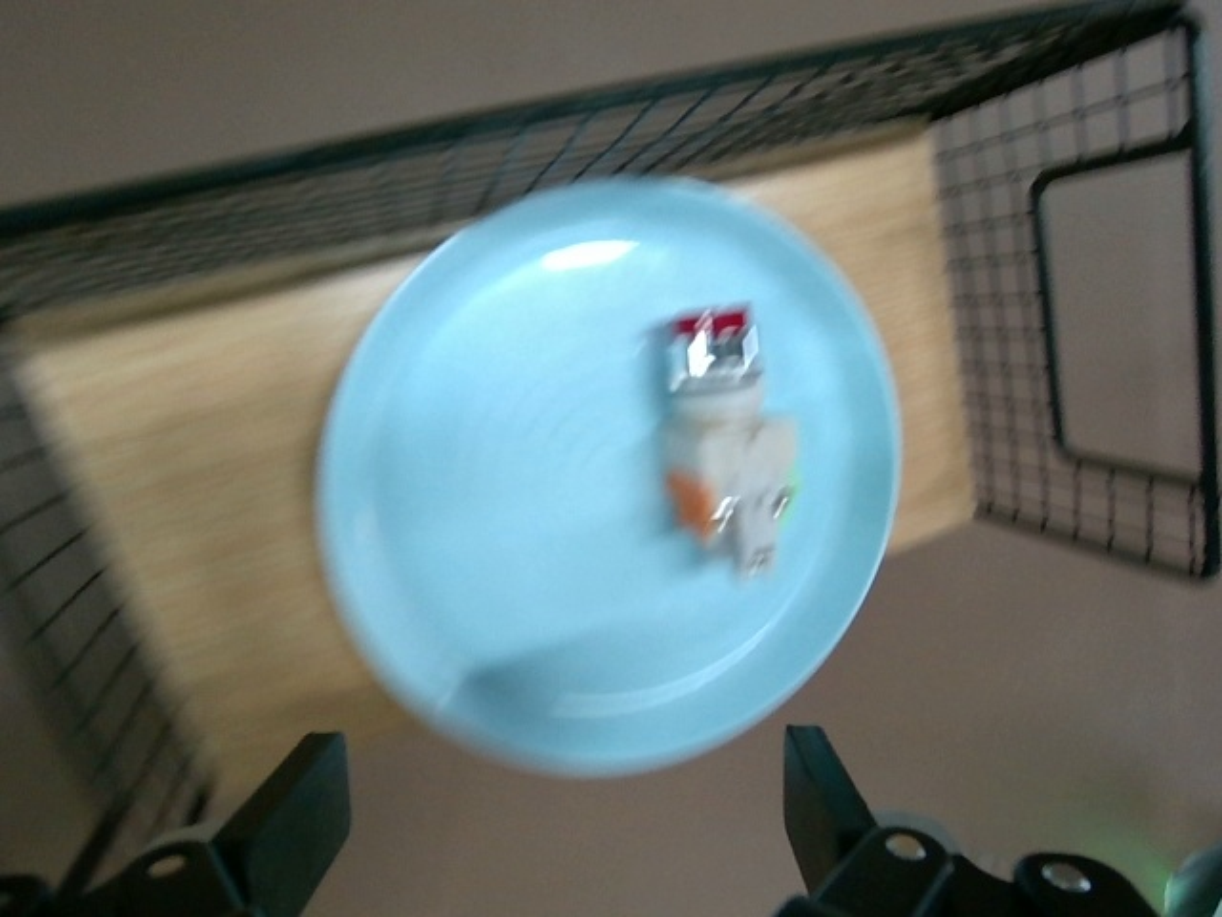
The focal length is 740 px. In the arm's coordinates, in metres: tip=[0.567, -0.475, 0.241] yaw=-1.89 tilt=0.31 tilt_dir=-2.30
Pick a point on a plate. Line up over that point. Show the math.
Plate: pixel (524, 591)
Spot straight below the gripper: (515, 610)
Gap right in the picture ≈ 0.003 m
Gap up in the picture ≈ 0.006 m
Picture right, in the arm's axes = (cos(yaw), sin(yaw)) = (cos(-1.89), sin(-1.89)) = (-0.314, -0.949)
Picture up, in the arm's axes = (-sin(yaw), cos(yaw)) = (0.949, -0.314)
Move = gap right × picture right + gap up × picture up = 0.003 × (-0.314, -0.949) + 0.006 × (0.949, -0.314) = (0.005, -0.005) m
Goal = tip + move = (0.567, -0.475) + (0.005, -0.005) = (0.572, -0.480) m
Length of the move = √(0.005² + (-0.005)²) = 0.007 m
Already lined up (within 0.02 m)? 0.007 < 0.02, so yes
